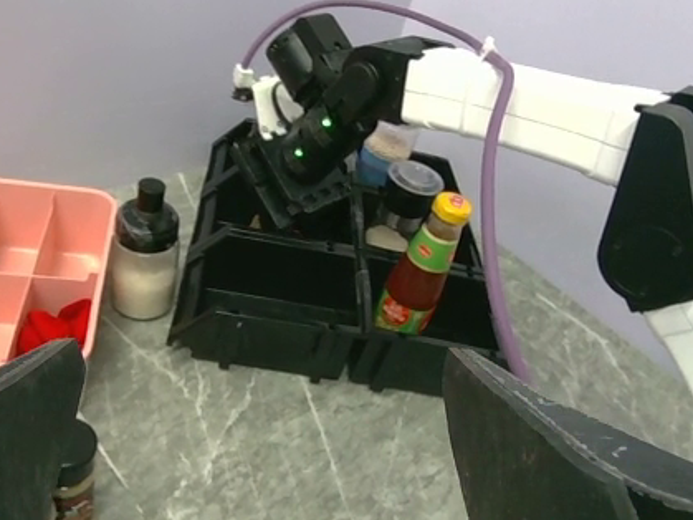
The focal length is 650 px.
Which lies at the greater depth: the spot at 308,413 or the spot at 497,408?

The spot at 308,413

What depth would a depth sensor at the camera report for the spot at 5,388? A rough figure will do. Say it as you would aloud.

One hundred four millimetres

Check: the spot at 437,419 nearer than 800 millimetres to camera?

Yes

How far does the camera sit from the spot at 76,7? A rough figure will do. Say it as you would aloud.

Six hundred thirty-six millimetres

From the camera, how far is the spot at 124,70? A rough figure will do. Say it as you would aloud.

Seven hundred thirteen millimetres

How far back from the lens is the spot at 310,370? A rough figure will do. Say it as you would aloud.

Six hundred twenty-six millimetres

